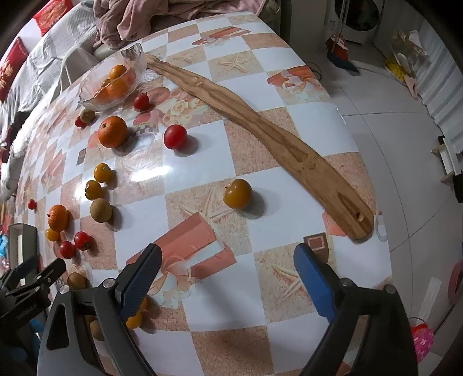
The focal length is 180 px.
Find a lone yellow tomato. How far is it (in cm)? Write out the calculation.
Pixel: (237, 193)
Endpoints: (234, 209), (241, 178)
Size in the image = √((241 − 234)² + (209 − 178)²) = 32 px
Real size ≈ 2.3 cm
Depth = focal length × real size ÷ size in the image = 180 × 2.3 ÷ 32 = 12.9 cm
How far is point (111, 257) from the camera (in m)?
0.147
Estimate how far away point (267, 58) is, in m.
0.181
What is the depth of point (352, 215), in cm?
11.3
